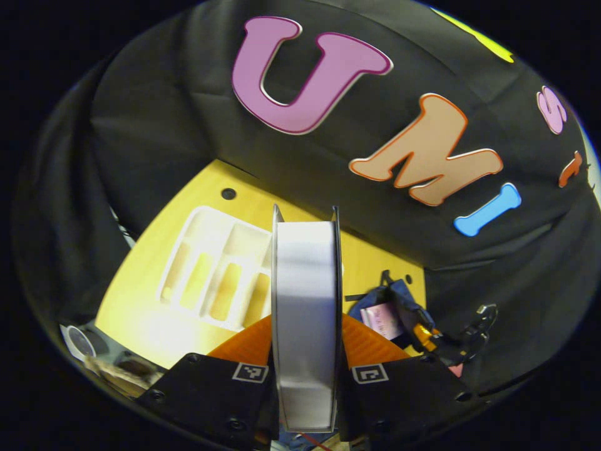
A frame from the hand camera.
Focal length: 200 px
> In terms of distance to the camera, which is greater: point (373, 280) or point (240, 111)?
A: point (373, 280)
B: point (240, 111)
A
> Let me check the distance from point (240, 111) to point (238, 150).
A: 0.12 meters
B: 0.24 meters
C: 0.17 meters
C
> Of point (281, 109) and point (238, 150), which sits deeper in the scene?
A: point (281, 109)
B: point (238, 150)
B
> Between point (272, 347) and point (267, 216), which is further from where the shot was taken?
A: point (272, 347)
B: point (267, 216)
B
> What depth does the camera see point (362, 373) at?
A: 0.10 meters
B: 0.06 meters
B
> How long would a straight line from point (362, 373) to point (272, 347) be? Answer in m. Round it.
0.05 meters
